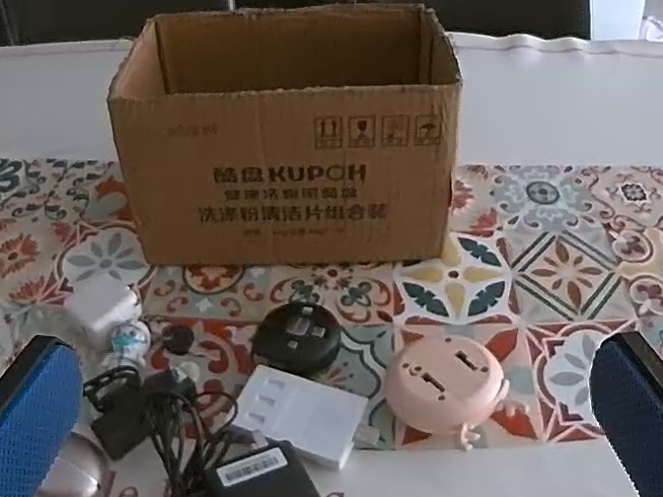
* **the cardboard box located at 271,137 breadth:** 22.4 cm
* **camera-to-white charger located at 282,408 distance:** 35.6 cm
